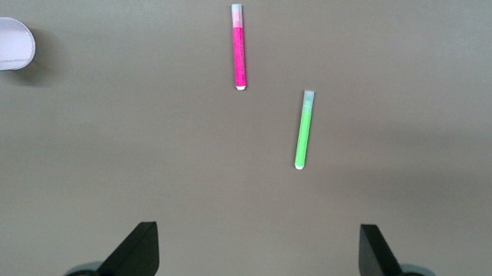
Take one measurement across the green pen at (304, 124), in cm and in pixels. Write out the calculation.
Physical span ≈ 13.5 cm
Edges: (299, 169), (309, 90)
Span in pixels = √((309 − 299)² + (169 − 90)²) = 80 px
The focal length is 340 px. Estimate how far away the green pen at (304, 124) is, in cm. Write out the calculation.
Distance = focal length × physical span ÷ span in pixels = 340 × 13.5 ÷ 80 = 57.4 cm
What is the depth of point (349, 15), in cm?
53.6
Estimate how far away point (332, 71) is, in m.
0.552
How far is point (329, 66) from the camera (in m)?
0.550
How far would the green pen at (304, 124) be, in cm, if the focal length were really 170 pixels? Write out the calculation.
Distance = focal length × physical span ÷ span in pixels = 170 × 13.5 ÷ 80 = 28.7 cm
